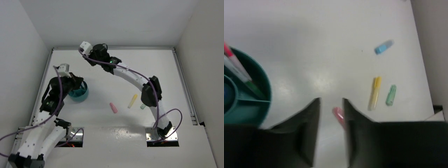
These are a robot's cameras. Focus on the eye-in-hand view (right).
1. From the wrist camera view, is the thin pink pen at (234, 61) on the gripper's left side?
Yep
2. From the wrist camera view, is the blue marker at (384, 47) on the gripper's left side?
Nope
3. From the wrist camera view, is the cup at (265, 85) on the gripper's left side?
Yep
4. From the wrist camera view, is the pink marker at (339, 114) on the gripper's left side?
Nope
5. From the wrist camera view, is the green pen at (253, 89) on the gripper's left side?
Yep
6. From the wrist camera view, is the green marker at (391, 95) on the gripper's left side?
Nope
